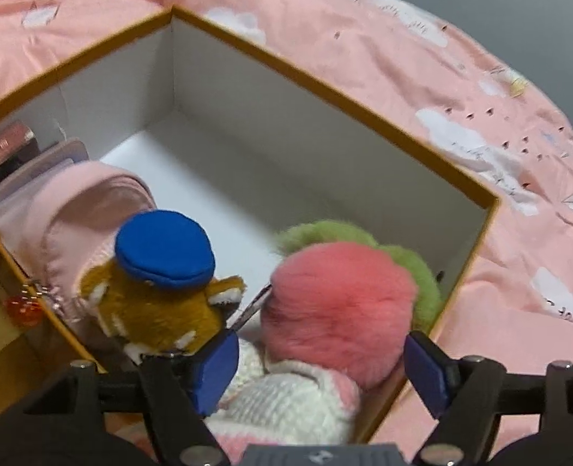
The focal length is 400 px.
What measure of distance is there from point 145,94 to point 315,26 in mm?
279

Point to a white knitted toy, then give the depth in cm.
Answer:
[287,404], 14.5 cm

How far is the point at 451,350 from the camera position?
0.897 feet

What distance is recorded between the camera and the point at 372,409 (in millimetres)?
158

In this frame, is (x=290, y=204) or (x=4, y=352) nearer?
(x=4, y=352)

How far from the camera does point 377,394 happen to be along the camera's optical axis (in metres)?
0.17

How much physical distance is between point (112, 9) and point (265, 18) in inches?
7.97

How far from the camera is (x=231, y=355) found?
0.12 metres

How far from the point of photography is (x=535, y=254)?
458 mm

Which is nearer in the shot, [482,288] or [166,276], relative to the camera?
[166,276]

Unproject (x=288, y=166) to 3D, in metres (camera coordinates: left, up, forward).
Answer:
(-0.001, 0.055, 0.335)

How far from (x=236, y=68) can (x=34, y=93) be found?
6.16 inches

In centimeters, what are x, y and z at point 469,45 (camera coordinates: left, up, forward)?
(-48.7, 51.5, 95.0)

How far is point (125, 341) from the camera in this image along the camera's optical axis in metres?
0.17

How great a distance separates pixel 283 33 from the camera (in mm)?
496

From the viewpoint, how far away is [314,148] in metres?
0.30

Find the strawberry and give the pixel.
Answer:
(341, 305)

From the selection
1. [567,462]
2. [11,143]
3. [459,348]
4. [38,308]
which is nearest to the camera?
[567,462]

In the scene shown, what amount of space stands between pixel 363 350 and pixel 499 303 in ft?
0.82
